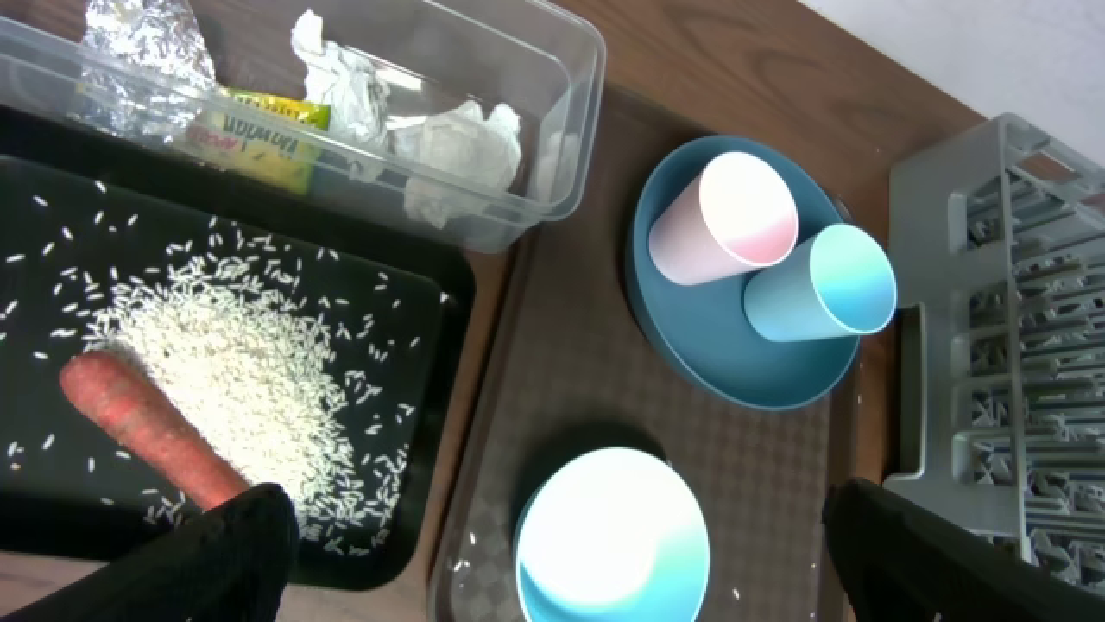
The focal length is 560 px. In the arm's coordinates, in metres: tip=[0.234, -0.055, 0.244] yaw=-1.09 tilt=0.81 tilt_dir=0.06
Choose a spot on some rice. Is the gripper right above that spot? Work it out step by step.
Rice: at (242, 353)
Going straight down, the gripper lands at: (381, 476)
Gap right in the image ≈ -0.079 m
Gap up in the image ≈ 0.064 m
Image right, in the arm's axes = (cos(yaw), sin(yaw)) = (cos(-1.09), sin(-1.09)) = (0.462, -0.887)
Image up, in the arm's axes = (-sin(yaw), cos(yaw)) = (0.887, 0.462)
Move = gap right × image right + gap up × image up = -0.079 × (0.462, -0.887) + 0.064 × (0.887, 0.462) = (0.020, 0.100) m
New position = tip + move = (0.234, -0.055) + (0.020, 0.100) = (0.254, 0.045) m
Length of the move = √(0.020² + 0.100²) = 0.102 m
Lined up (within 0.02 m)? 0.102 ≥ 0.02, so no
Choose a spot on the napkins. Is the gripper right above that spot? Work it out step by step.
Napkins: at (453, 147)
Going straight down, the gripper lands at: (381, 476)
Gap right in the image ≈ 0.022 m
Gap up in the image ≈ 0.195 m
Image right, in the arm's axes = (cos(yaw), sin(yaw)) = (cos(-1.09), sin(-1.09)) = (0.462, -0.887)
Image up, in the arm's axes = (-sin(yaw), cos(yaw)) = (0.887, 0.462)
Move = gap right × image right + gap up × image up = 0.022 × (0.462, -0.887) + 0.195 × (0.887, 0.462) = (0.183, 0.071) m
New position = tip + move = (0.234, -0.055) + (0.183, 0.071) = (0.417, 0.016) m
Length of the move = √(0.183² + 0.071²) = 0.196 m
Lined up (within 0.02 m)? 0.196 ≥ 0.02, so no
